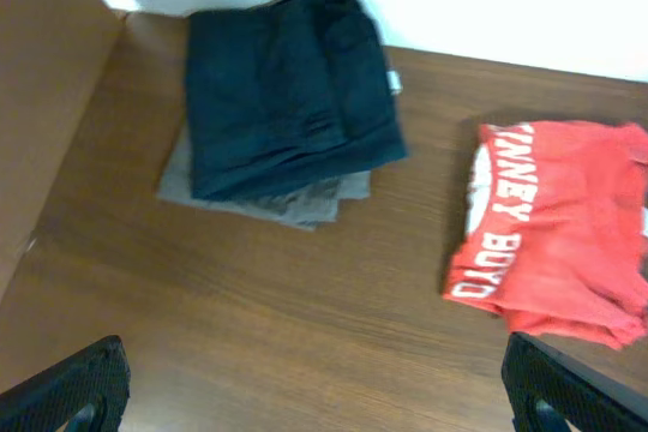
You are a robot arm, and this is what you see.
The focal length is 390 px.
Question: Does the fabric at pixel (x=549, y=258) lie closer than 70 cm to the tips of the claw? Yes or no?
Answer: yes

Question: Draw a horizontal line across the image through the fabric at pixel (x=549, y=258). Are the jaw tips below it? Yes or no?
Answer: yes

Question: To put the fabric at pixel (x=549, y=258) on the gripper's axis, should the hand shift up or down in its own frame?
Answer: down

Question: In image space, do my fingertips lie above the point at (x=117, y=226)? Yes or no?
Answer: no

